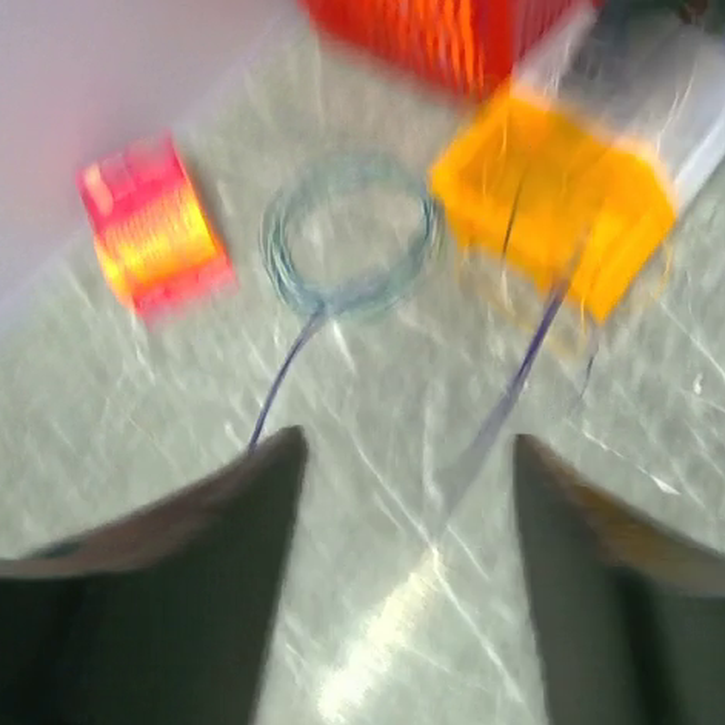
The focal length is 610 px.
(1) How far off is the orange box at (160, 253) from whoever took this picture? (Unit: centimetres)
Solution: Roughly 56.3 centimetres.
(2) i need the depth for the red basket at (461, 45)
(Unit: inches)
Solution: Roughly 20.0 inches.
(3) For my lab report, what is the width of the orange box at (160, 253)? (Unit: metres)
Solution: About 0.109 metres.
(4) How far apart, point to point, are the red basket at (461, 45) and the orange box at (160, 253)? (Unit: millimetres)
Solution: Somewhere around 329 millimetres.
